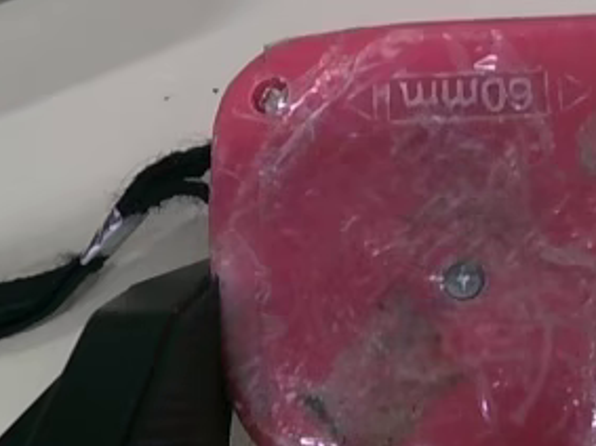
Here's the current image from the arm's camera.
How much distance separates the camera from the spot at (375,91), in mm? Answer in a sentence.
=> From the lens, the spot at (375,91) is about 89 millimetres away.
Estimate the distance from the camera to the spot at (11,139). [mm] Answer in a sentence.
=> Relative to the camera, the spot at (11,139) sits at a depth of 113 millimetres.
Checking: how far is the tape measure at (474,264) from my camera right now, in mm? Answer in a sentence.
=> In camera coordinates, the tape measure at (474,264) has a depth of 85 millimetres.
